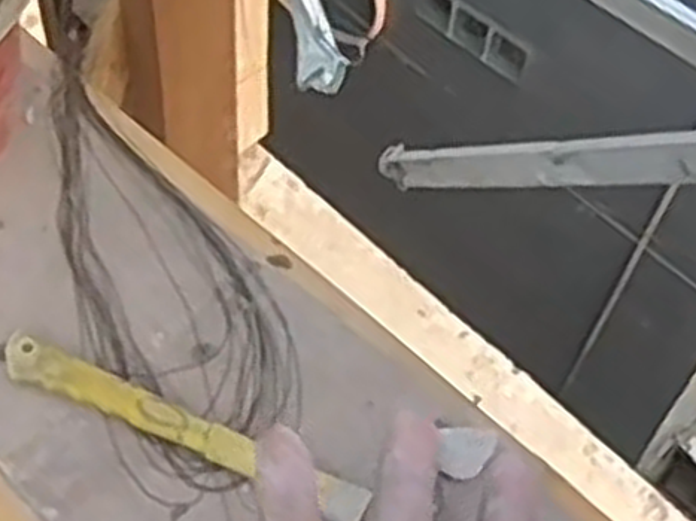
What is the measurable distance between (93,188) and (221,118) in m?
0.65

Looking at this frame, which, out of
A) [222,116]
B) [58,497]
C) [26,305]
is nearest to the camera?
[58,497]

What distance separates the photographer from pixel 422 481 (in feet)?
1.04

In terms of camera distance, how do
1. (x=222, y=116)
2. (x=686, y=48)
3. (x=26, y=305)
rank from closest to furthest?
(x=26, y=305)
(x=686, y=48)
(x=222, y=116)

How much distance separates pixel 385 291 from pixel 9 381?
207.9 centimetres

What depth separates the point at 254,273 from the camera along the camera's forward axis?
0.72 metres

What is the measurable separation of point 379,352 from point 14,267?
25.0 centimetres

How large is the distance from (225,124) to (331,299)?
0.72m

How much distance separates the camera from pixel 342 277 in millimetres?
2764

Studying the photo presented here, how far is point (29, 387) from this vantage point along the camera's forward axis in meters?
0.66

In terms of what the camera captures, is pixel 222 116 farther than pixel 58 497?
Yes

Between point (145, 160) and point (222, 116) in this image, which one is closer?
point (145, 160)

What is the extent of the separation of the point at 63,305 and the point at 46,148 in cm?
12.8

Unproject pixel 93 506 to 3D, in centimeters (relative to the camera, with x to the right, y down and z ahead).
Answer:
(-14.9, 14.5, 63.2)

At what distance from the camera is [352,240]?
278.4cm

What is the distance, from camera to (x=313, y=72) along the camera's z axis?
84.5 centimetres

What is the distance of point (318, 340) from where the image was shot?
694mm

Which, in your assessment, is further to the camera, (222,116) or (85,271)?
(222,116)

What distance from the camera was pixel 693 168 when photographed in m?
0.69

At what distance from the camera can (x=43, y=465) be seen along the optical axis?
0.65m

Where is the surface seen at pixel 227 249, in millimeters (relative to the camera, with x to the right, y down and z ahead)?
(-81, -8, 732)

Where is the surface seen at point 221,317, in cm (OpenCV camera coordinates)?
(-8.2, 3.7, 70.2)

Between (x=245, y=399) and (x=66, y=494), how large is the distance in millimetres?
121
